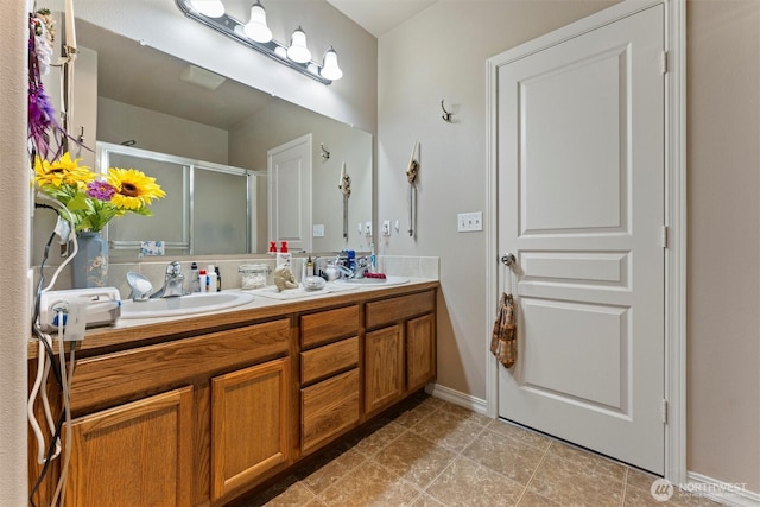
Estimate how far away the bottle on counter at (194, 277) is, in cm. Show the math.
Edges: (194, 262), (193, 292)
True span: about 14.0 cm
Span in pixels = sqrt((194 - 193)^2 + (292 - 262)^2) = 30 px
Focal length: about 320 px
Distance from the camera = focal length * true span / span in pixels = 320 * 14.0 / 30 = 149.3 cm
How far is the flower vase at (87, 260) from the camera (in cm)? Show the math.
Edges: (89, 232), (89, 288)
True span: about 19.5 cm
Span in pixels = 288 - 232 = 56 px
Distance from the camera = focal length * true span / span in pixels = 320 * 19.5 / 56 = 111.4 cm
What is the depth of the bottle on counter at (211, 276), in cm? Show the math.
Edges: (211, 264), (212, 292)
True span: about 12.9 cm
Span in pixels = sqrt((212 - 211)^2 + (292 - 264)^2) = 28 px
Distance from the camera = focal length * true span / span in pixels = 320 * 12.9 / 28 = 147.4 cm
